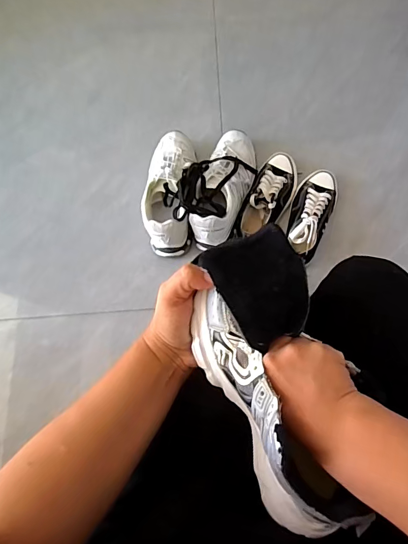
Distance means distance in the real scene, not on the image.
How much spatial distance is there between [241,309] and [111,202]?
70.5 cm

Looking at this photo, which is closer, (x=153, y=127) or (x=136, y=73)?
(x=153, y=127)

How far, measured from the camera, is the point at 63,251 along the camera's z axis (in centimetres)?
92.5

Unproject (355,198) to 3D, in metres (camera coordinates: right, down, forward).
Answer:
(0.363, -0.173, 0.888)

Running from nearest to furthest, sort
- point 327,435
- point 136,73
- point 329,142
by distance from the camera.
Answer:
point 327,435, point 329,142, point 136,73

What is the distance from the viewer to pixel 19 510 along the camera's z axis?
0.293m

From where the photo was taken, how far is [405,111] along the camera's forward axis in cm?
97.8

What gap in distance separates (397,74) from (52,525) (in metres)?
1.187

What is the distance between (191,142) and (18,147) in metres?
0.436

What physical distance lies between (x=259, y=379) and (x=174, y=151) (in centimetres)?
69.6

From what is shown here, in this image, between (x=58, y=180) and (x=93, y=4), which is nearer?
(x=58, y=180)

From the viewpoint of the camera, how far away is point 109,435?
0.329 metres

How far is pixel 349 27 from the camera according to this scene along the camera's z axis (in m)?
1.042

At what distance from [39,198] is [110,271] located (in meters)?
0.257

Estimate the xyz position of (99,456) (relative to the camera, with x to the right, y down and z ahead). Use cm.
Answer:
(-8.2, 14.9, 32.4)

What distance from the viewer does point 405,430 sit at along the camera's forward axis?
0.250 metres

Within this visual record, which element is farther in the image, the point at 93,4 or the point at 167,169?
the point at 93,4

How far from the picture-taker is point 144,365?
1.141ft

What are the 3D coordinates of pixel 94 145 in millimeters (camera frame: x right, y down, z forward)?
(-255, -305, 1005)

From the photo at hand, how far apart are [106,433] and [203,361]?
0.319 ft

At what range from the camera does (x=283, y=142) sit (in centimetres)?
97.5

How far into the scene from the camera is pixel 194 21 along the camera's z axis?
114.1 cm

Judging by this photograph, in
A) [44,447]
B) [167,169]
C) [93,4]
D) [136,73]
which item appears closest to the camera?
[44,447]
